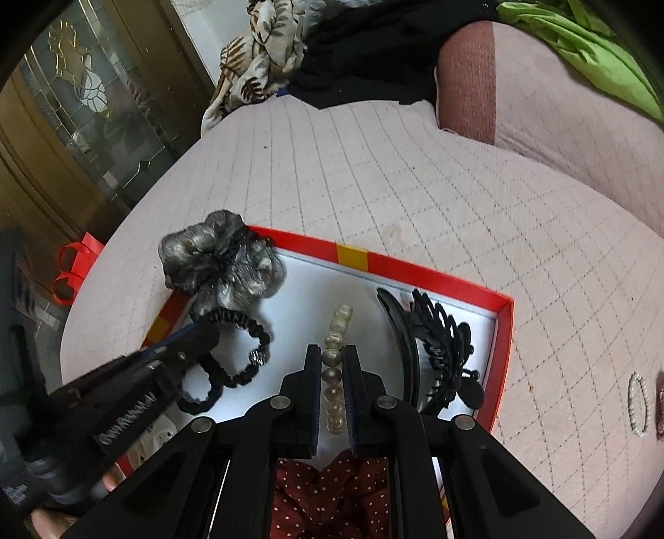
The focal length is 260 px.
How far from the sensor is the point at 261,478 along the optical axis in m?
0.046

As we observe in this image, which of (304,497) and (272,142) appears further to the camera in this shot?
(272,142)

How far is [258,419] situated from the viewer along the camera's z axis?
0.067m

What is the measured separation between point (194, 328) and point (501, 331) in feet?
0.666

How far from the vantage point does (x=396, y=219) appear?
233 millimetres

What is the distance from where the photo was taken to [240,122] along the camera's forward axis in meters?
0.465

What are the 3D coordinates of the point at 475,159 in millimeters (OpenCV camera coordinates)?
(192, -165, 260)

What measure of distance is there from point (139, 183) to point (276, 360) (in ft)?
3.006

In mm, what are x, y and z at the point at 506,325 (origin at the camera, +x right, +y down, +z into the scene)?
(118, 26, 137)

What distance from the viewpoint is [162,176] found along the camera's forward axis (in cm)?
47.8

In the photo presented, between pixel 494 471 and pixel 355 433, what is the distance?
0.044 meters

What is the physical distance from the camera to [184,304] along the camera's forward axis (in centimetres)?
22.0

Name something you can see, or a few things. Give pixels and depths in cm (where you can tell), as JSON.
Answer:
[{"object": "pink quilted bedspread", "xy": [415, 187], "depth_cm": 25.0}, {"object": "small pale beaded ring", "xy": [637, 402]}, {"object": "shallow tray", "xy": [504, 361], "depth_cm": 12.3}]

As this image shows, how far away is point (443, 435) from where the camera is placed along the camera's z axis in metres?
0.063

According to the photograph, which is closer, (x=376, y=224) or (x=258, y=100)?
(x=376, y=224)

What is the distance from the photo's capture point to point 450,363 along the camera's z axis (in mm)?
126

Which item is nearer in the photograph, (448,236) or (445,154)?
(448,236)

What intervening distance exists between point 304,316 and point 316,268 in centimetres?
4.4
